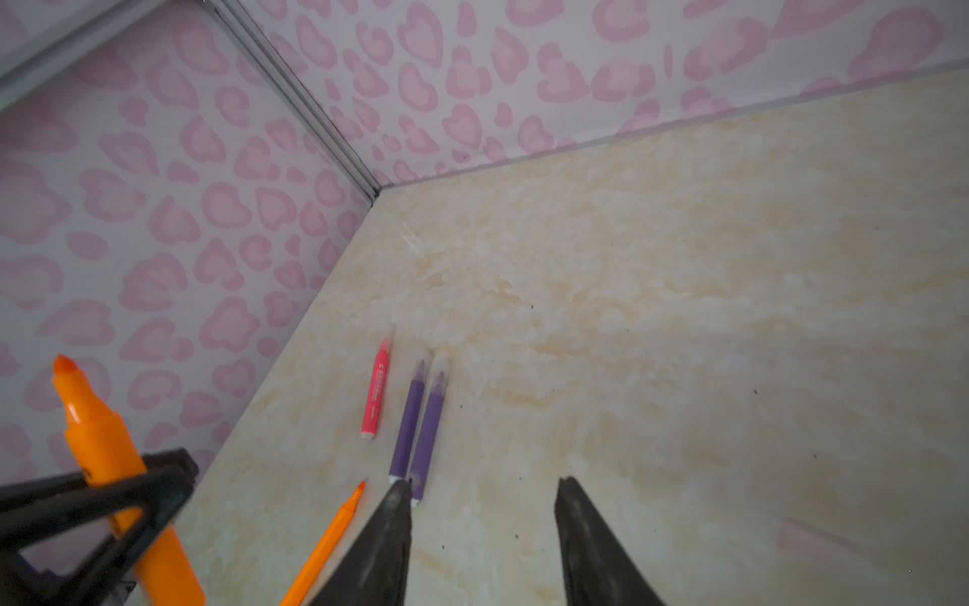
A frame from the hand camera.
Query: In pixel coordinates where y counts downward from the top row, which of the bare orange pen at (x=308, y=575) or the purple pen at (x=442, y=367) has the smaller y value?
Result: The purple pen.
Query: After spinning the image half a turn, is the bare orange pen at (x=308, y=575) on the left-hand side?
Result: No.
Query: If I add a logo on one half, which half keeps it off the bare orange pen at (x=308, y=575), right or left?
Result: Right.
